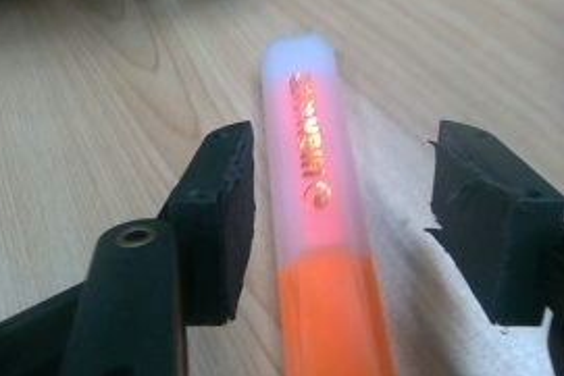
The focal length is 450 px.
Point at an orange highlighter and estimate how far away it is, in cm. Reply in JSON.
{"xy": [336, 347], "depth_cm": 9.8}
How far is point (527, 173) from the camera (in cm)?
7.5
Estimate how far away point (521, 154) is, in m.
0.14
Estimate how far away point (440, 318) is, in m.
0.11
